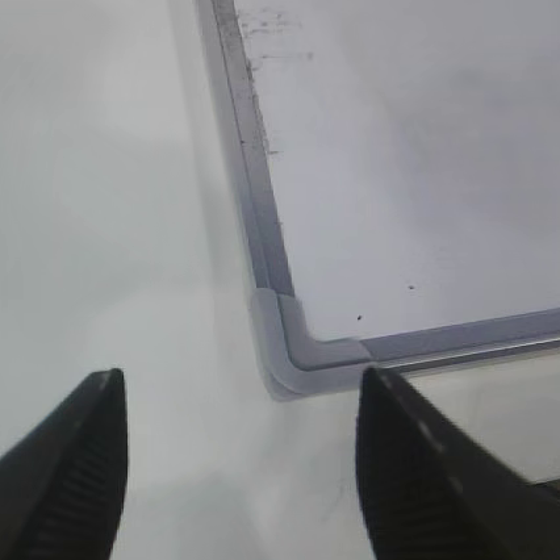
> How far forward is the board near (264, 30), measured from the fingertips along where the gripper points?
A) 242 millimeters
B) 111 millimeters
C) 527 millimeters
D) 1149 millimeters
A
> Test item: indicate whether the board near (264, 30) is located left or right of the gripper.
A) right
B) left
A
